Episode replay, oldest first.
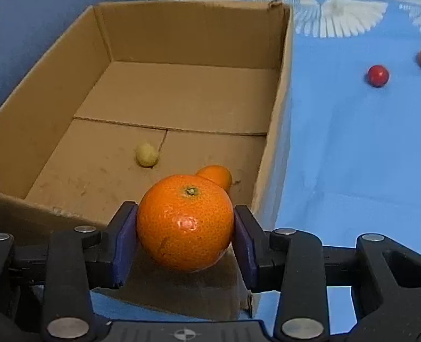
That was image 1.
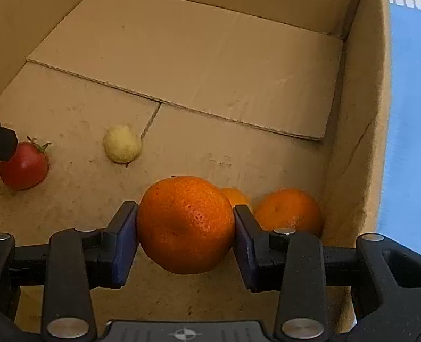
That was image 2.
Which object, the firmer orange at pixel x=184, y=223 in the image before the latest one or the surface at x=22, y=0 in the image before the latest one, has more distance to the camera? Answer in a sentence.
When the firmer orange at pixel x=184, y=223 in the image before the latest one and the surface at x=22, y=0 in the image before the latest one are compared by camera distance, the farther is the surface at x=22, y=0 in the image before the latest one.
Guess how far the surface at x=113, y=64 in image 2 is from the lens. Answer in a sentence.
Looking through the camera, the surface at x=113, y=64 in image 2 is about 32.5 cm away.
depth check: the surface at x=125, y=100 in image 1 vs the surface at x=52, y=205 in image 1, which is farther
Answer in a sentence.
Of the surface at x=125, y=100 in image 1 and the surface at x=52, y=205 in image 1, the one with the larger depth is the surface at x=125, y=100 in image 1.
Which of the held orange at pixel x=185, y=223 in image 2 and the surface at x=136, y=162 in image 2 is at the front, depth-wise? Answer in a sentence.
Looking at the held orange at pixel x=185, y=223 in image 2 and the surface at x=136, y=162 in image 2, the camera sits closer to the held orange at pixel x=185, y=223 in image 2.
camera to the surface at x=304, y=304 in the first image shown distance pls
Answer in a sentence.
The z-distance from the camera to the surface at x=304, y=304 in the first image shown is 7.0 cm.
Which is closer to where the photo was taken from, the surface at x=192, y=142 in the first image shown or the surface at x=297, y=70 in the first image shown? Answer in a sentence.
Weighing the surface at x=192, y=142 in the first image shown against the surface at x=297, y=70 in the first image shown for camera distance, the nearer is the surface at x=192, y=142 in the first image shown.
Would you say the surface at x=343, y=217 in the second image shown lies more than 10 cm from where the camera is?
yes
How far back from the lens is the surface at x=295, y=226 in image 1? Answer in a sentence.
Seen from the camera, the surface at x=295, y=226 in image 1 lies at a depth of 40.5 cm.
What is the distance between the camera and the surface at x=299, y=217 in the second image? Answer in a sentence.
Seen from the camera, the surface at x=299, y=217 in the second image lies at a depth of 21.2 cm.
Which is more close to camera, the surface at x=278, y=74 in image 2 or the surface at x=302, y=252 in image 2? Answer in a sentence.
Between the surface at x=278, y=74 in image 2 and the surface at x=302, y=252 in image 2, the one that comes first in depth is the surface at x=302, y=252 in image 2.
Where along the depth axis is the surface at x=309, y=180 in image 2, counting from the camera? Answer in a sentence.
The estimated depth of the surface at x=309, y=180 in image 2 from the camera is 26.7 cm.
